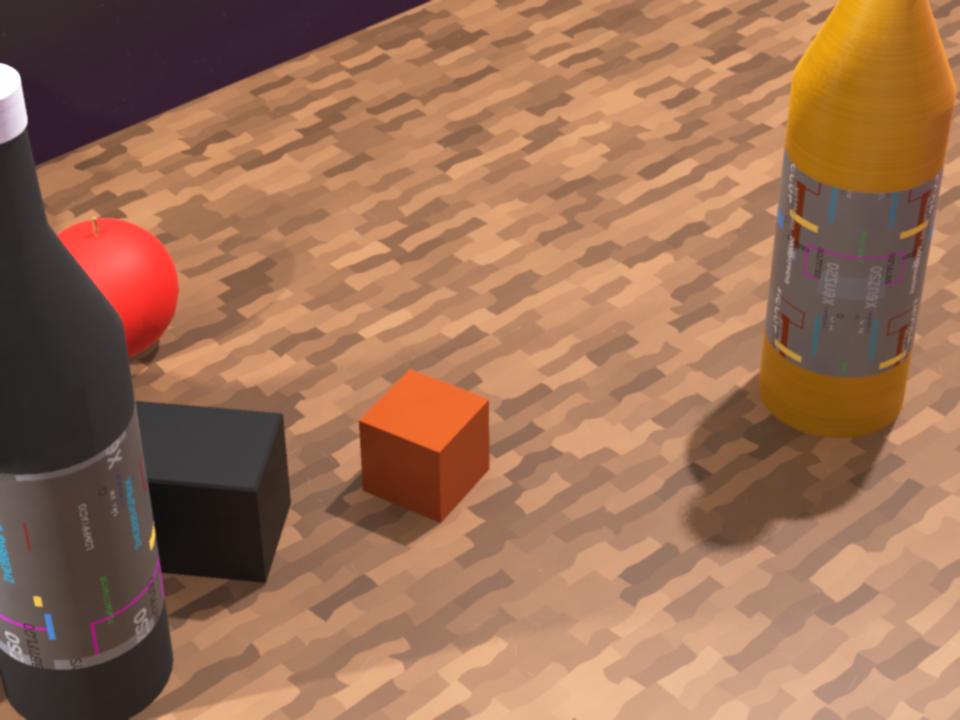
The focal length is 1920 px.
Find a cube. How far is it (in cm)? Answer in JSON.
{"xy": [424, 445], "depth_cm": 91.4}
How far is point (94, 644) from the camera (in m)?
0.806
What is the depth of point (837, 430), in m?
0.984
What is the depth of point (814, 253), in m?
0.925
